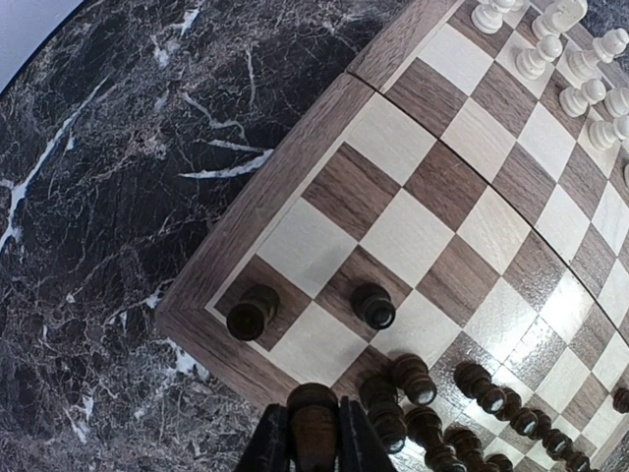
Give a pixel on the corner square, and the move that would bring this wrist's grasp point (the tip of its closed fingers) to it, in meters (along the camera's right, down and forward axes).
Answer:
(289, 303), offset (-0.010, -0.027, 0.046)

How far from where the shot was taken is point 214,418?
0.540 feet

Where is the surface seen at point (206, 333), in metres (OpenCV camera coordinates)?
(-0.044, 0.042, 0.140)

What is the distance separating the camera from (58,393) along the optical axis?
0.169 m

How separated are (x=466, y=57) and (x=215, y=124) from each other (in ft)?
0.431

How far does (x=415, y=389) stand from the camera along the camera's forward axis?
0.367 ft

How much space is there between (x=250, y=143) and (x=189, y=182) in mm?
37

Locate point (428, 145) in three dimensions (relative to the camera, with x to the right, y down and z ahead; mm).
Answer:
(52, -40, 136)

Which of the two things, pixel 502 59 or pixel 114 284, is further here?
pixel 114 284

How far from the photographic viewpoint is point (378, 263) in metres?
0.137

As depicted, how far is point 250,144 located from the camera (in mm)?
165

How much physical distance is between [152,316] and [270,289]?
77 millimetres

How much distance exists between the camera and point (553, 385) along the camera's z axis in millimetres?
133

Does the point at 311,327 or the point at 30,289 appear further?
the point at 30,289

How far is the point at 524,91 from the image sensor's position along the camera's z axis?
0.134 meters

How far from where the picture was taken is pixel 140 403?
16.6cm

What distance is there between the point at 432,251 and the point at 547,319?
0.074 meters
